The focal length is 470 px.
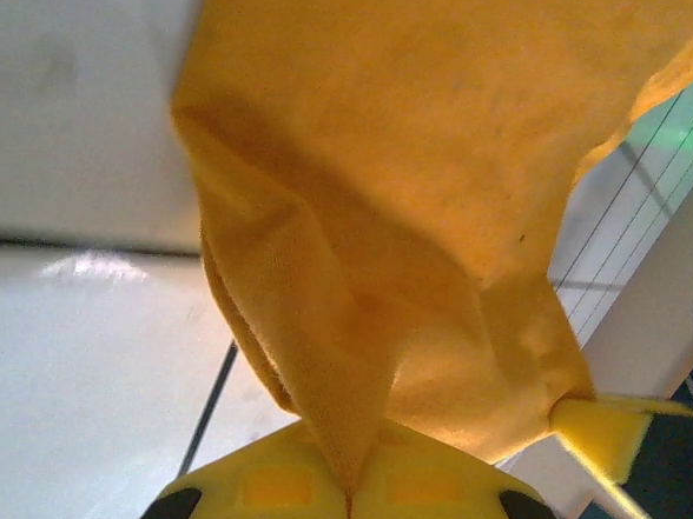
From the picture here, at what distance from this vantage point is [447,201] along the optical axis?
0.499 feet

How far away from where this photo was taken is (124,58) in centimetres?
8.0

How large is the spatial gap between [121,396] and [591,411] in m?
0.196

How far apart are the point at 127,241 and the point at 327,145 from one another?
1.98 inches

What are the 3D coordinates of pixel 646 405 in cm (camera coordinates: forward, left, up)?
(21.6, -14.0, -6.8)

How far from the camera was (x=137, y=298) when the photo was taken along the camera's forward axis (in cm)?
10.6

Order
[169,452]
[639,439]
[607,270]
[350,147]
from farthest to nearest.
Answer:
[607,270] > [639,439] > [169,452] > [350,147]

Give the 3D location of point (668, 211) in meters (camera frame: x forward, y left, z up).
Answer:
(0.531, -0.365, 0.055)

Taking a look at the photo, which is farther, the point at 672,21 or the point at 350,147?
the point at 672,21

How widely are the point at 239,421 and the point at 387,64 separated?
0.122 metres

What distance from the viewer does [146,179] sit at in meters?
0.093

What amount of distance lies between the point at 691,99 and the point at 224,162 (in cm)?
38.8

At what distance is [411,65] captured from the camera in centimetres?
11.6

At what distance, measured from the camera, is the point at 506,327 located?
202 millimetres

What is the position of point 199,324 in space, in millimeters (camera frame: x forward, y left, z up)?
(123, 39, -17)

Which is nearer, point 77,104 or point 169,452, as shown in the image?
point 77,104

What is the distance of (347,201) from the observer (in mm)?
125

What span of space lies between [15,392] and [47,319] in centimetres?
1.9

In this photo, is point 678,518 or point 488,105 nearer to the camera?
point 488,105

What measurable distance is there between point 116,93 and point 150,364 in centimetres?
6.8

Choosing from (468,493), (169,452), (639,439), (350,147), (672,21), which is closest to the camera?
(468,493)

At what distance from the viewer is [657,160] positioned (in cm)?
37.4

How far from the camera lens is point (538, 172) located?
17.9cm
